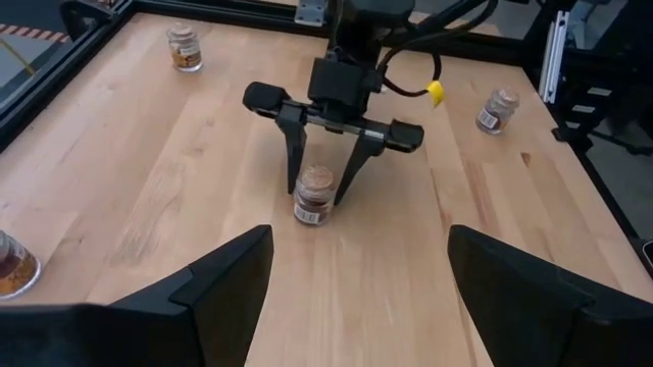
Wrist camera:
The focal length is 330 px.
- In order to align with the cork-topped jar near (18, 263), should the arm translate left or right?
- Hmm, left.
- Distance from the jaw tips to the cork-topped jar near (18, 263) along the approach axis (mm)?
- 125 mm in the pointing direction.
